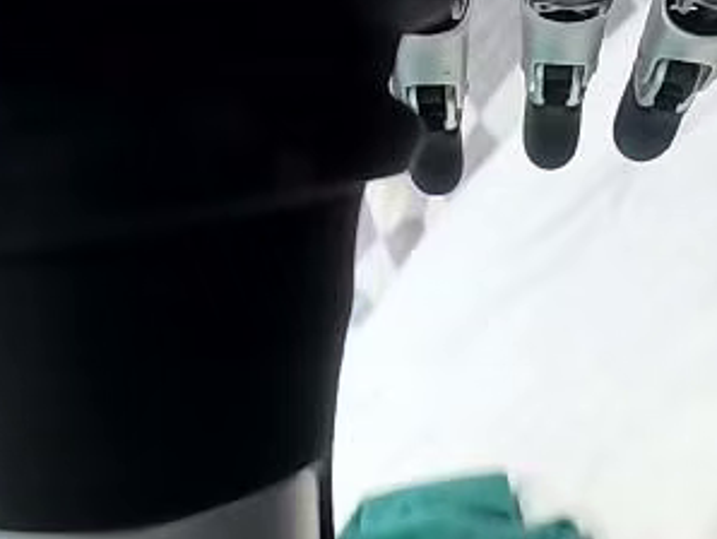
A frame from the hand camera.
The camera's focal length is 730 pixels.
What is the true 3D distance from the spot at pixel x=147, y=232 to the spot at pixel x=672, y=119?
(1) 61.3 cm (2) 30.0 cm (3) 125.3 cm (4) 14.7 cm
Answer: 4
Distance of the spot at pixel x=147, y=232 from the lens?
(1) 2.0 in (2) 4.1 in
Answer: 1
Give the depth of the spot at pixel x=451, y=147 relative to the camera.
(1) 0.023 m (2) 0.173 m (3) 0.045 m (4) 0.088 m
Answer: 2
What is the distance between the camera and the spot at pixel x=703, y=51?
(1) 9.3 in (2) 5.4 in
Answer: 2
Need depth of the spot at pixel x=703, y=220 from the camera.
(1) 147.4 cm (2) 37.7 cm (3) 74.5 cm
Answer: 2
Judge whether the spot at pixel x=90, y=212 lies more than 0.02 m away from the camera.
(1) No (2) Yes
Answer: 2
